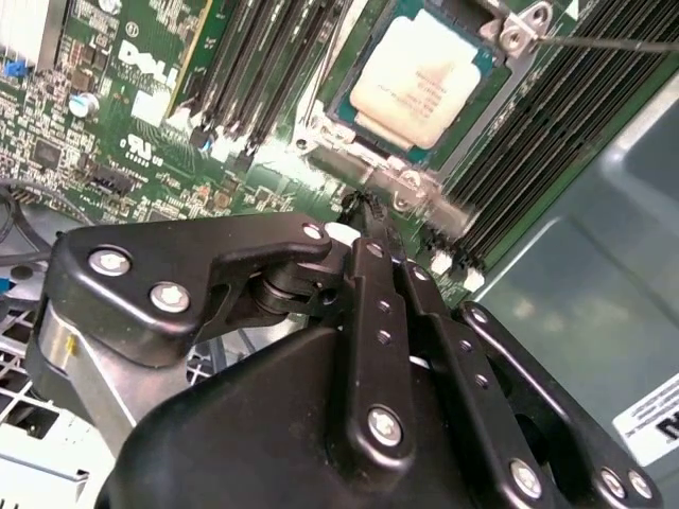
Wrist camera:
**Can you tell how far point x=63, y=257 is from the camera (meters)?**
0.069

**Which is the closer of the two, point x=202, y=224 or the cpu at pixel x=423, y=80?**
point x=202, y=224

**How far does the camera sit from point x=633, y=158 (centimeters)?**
17.9

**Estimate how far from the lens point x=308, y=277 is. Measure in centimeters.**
11.7

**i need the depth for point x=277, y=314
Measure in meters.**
0.117

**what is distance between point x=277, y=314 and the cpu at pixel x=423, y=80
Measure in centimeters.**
11.5

